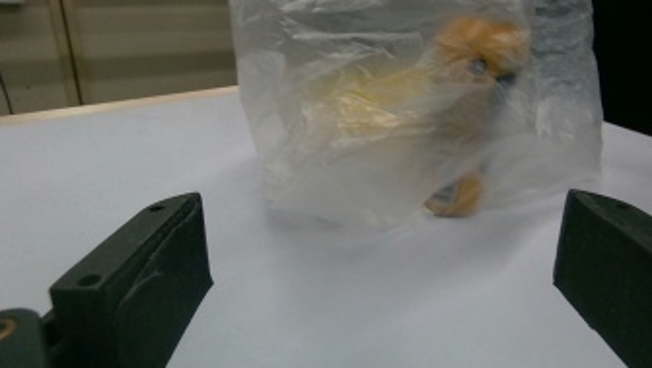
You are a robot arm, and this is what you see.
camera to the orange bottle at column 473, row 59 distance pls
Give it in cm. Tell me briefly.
Approximately 26.0 centimeters.

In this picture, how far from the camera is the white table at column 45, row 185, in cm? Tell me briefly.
Its depth is about 30.4 centimeters.

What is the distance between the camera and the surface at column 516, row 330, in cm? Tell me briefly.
22.5 centimeters from the camera.

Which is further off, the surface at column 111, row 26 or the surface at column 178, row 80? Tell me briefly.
The surface at column 178, row 80 is more distant.

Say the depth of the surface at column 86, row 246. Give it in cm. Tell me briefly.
25.1 centimeters, roughly.

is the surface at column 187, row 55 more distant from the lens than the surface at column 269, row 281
Yes

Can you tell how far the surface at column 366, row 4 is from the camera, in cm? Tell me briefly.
It's 23.6 centimeters away.

